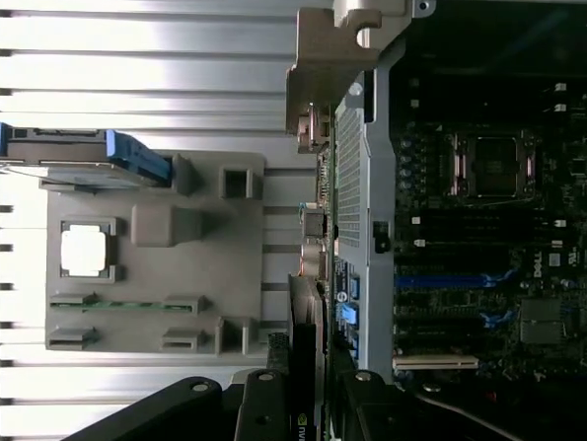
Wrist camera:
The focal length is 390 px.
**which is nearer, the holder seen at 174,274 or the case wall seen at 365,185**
The case wall.

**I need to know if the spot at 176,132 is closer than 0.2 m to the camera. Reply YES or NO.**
NO.

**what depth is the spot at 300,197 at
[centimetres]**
40.8 cm.

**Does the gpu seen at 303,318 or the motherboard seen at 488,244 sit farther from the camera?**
The motherboard.

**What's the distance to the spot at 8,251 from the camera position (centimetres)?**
39.6 cm.

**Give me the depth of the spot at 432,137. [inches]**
15.4 in.

